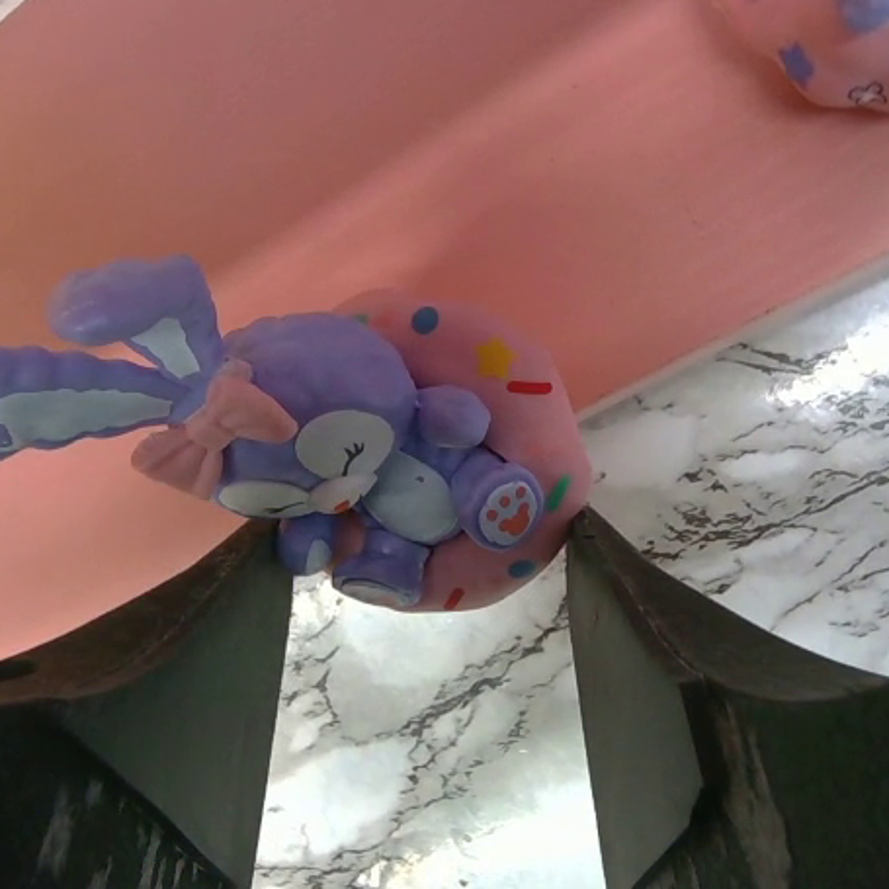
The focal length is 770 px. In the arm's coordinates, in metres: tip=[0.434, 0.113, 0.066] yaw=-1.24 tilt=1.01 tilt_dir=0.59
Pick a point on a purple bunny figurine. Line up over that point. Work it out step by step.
Purple bunny figurine: pixel (350, 446)
Where the gripper would land: (431, 529)
Error right in the image ≈ 0.005 m (measured in the arm's xy plane; from this camera angle, the point appears left of the landing spot)
Error up in the image ≈ 0.014 m
Image right, in the arm's axes = (cos(yaw), sin(yaw)) = (cos(-1.24), sin(-1.24)) = (0.325, -0.946)
Image up, in the arm's axes = (-sin(yaw), cos(yaw)) = (0.946, 0.325)
Move = error right × image right + error up × image up = 0.005 × (0.325, -0.946) + 0.014 × (0.946, 0.325) = (0.015, 0.000) m
New position = tip + move = (0.434, 0.113) + (0.015, 0.000) = (0.449, 0.113) m
Length of the move = √(0.015² + 0.000²) = 0.015 m
Lined up to begin with (within 0.02 m)? 0.015 < 0.02, so yes
